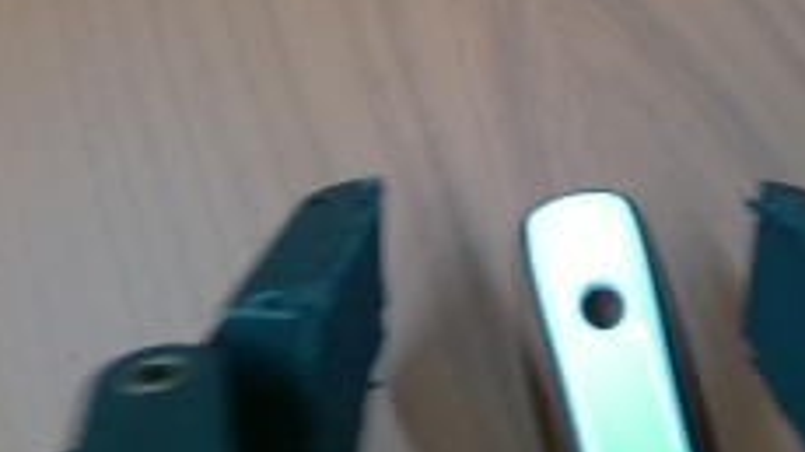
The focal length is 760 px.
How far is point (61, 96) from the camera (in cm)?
13.7
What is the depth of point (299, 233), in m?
0.08
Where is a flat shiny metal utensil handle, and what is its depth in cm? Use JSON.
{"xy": [617, 404], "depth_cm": 9.8}
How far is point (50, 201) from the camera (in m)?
0.13
